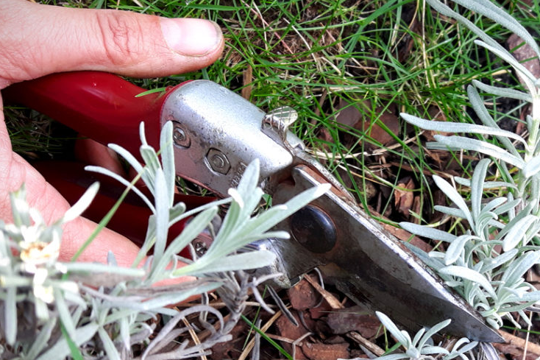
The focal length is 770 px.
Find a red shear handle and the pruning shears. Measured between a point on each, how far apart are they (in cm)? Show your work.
Red shear handle: pixel (95, 105), depth ≈ 25.5 cm
Pruning shears: pixel (285, 175), depth ≈ 24.0 cm
Offset in the image plane ≈ 6.8 cm
Depth offset = 25.5 − 24.0 = 1.5 cm
Total distance = √(offset in the image plane² + depth offset²) = √(6.8² + 1.5²) = 7.0 cm
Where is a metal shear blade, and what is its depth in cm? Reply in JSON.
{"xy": [368, 262], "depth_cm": 24.1}
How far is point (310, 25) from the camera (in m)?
0.32
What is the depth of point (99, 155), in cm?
30.7
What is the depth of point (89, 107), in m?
0.26
